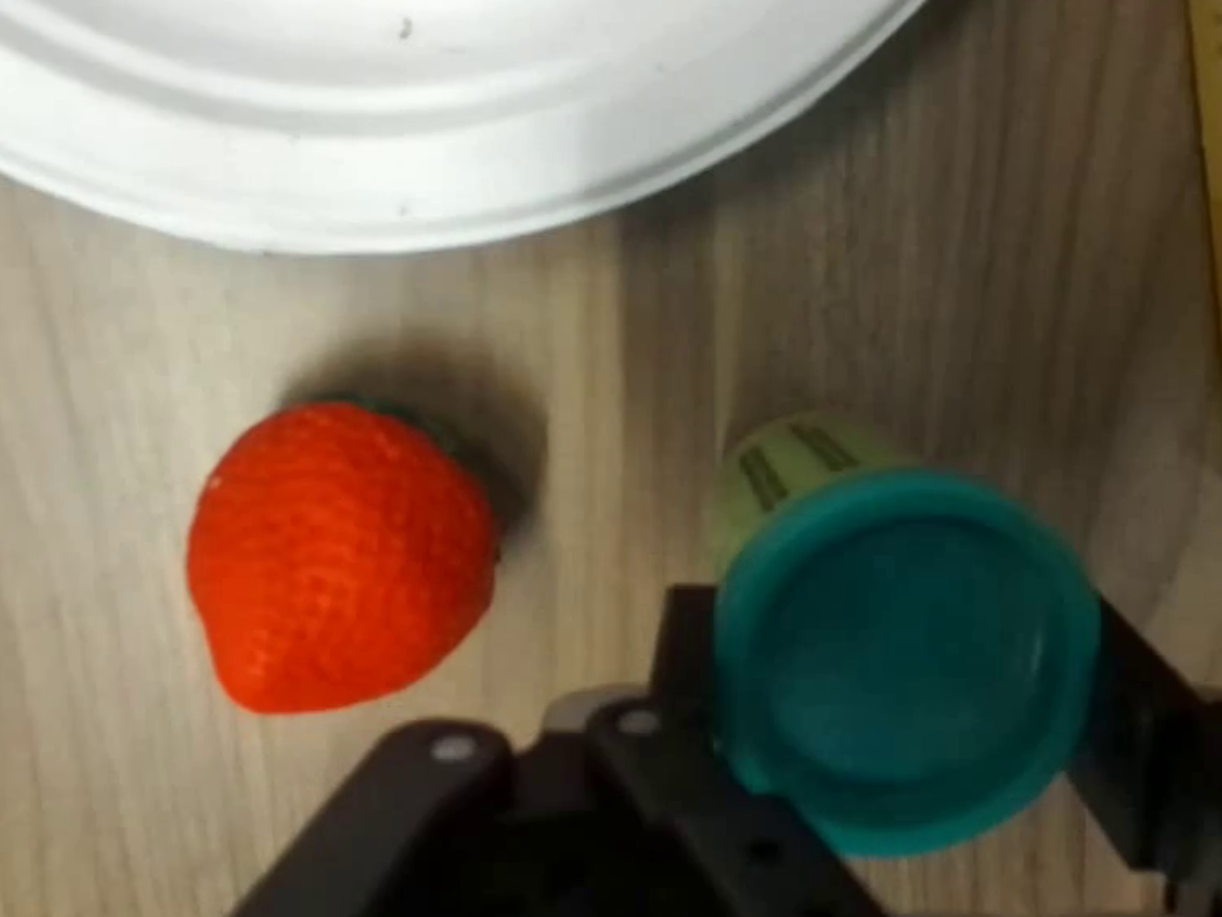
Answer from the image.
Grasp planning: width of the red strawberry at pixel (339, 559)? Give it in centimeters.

roughly 4.4 centimeters

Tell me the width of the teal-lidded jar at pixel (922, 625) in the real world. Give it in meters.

Looks like 0.048 meters.

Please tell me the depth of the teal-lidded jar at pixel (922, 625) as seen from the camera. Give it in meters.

I'd say 0.150 meters.

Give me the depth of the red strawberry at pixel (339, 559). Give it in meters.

Estimated at 0.160 meters.

